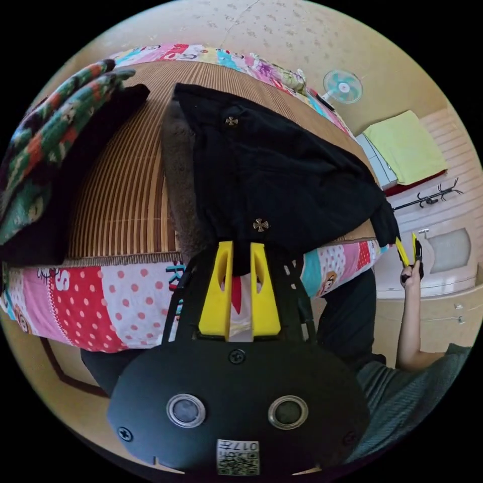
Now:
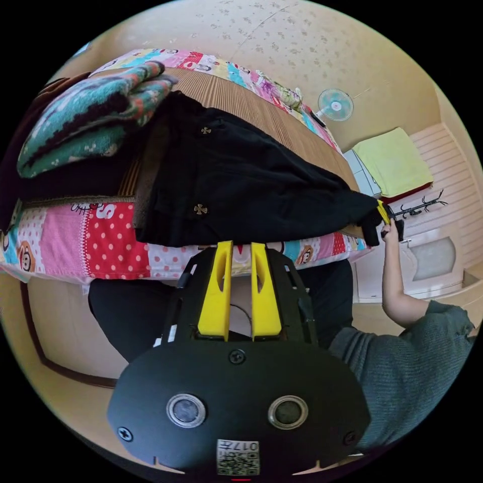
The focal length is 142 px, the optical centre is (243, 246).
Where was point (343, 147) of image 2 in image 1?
[354, 131]
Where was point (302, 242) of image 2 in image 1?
[324, 269]
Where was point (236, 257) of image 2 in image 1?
[235, 316]
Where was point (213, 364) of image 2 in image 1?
on the gripper
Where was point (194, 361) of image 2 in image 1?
on the gripper
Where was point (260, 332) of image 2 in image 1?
on the gripper
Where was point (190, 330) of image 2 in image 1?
on the gripper
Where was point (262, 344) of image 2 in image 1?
on the gripper
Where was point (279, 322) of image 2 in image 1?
on the gripper
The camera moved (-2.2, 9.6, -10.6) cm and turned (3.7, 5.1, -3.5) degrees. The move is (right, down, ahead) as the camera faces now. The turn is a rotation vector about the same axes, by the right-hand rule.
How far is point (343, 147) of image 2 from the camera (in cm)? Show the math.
Match in image 1: (354, 131)
Lens distortion: too large to triangulate
Depth by eye ~ 163.9 cm
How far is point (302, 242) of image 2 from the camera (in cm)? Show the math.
Match in image 1: (324, 269)
Lens distortion: too large to triangulate
Depth by eye ~ 41.7 cm
